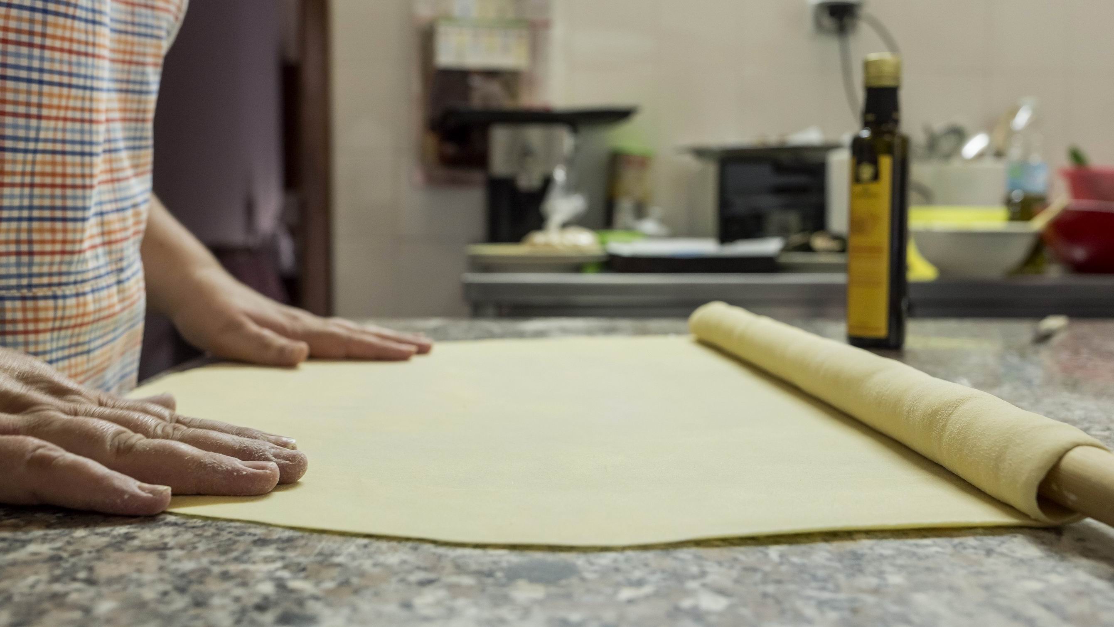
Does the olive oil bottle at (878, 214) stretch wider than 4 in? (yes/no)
no
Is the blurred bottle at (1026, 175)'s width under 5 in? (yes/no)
yes
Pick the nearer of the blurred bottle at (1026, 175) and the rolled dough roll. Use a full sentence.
Of the blurred bottle at (1026, 175) and the rolled dough roll, the one in front from the camera's view is the rolled dough roll.
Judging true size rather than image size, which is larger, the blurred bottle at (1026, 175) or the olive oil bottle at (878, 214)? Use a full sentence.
Of the two objects, the blurred bottle at (1026, 175) and the olive oil bottle at (878, 214), the larger is the blurred bottle.
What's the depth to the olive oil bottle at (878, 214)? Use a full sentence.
In this image, the depth of the olive oil bottle at (878, 214) is roughly 45.9 in.
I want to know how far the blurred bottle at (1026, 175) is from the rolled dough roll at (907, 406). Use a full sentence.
The distance from the blurred bottle at (1026, 175) to the rolled dough roll at (907, 406) is 64.7 in.
